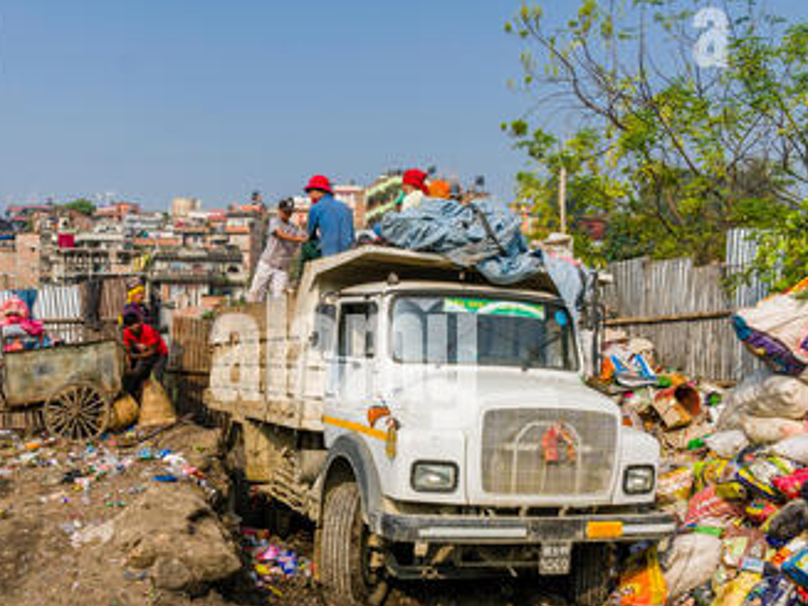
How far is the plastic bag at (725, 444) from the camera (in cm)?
688.1
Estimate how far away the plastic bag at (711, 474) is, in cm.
678.3
